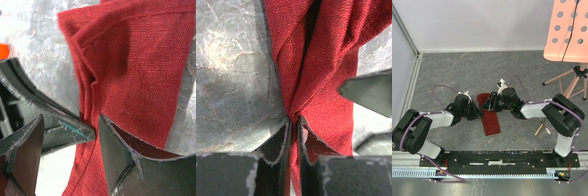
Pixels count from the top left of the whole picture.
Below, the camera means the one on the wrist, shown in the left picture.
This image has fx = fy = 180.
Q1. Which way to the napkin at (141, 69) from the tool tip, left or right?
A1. Right, that's it.

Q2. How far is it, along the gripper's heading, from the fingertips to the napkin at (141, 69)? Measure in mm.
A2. That'd be 28 millimeters.

